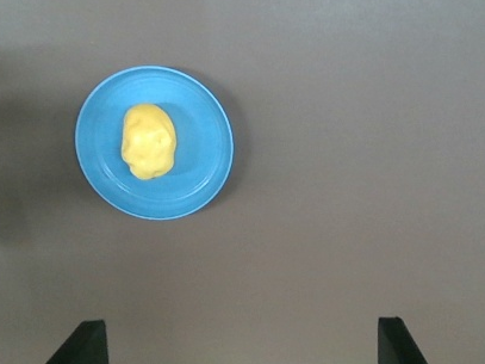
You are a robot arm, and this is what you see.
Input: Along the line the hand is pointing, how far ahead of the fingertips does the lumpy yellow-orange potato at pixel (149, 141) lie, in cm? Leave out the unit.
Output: 39.4
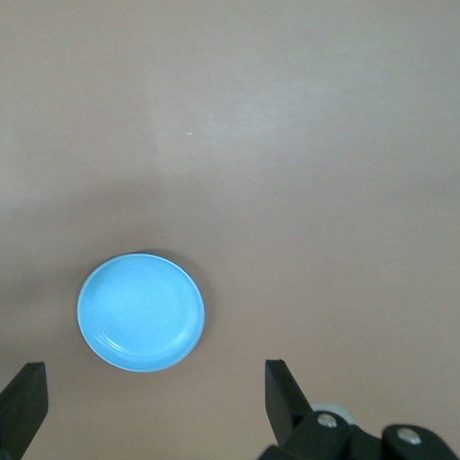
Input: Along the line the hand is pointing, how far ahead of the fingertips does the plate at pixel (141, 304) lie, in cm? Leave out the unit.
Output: 42.9
